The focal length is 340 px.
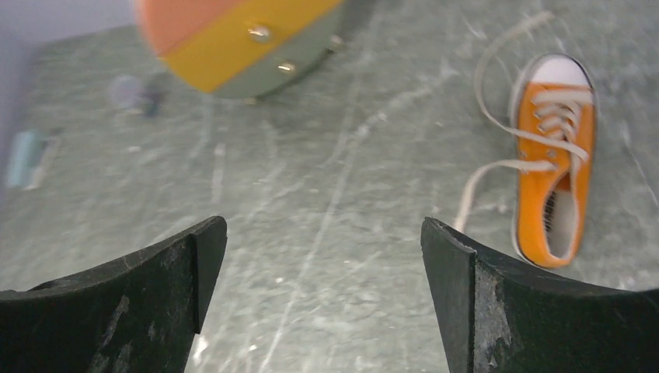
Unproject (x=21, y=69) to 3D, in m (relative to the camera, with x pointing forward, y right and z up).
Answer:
(0.725, -0.682, 0.250)

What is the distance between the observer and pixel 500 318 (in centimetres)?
7.9

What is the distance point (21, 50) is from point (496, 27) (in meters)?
0.948

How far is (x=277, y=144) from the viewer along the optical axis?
0.513 meters

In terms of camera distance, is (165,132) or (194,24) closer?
(194,24)

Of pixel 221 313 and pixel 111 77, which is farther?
pixel 111 77

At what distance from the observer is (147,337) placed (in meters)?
0.089

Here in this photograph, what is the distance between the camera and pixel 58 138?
65.2cm

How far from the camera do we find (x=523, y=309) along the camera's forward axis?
0.228 ft

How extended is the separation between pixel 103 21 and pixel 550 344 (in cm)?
87.1

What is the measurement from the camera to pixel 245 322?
459 mm

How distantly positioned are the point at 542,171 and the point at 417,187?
0.467 feet

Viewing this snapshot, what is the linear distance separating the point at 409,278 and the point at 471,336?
1.088 ft

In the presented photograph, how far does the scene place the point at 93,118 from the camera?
2.096ft

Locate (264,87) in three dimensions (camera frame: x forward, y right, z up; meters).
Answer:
(0.490, -0.103, 0.142)

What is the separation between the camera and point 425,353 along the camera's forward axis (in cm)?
39.1

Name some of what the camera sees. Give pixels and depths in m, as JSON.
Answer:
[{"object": "shoe", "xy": [531, 203], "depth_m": 0.349}, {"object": "small orange sneaker", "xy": [556, 183], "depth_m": 0.347}]

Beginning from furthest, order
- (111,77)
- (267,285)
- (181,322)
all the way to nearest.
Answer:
1. (111,77)
2. (267,285)
3. (181,322)
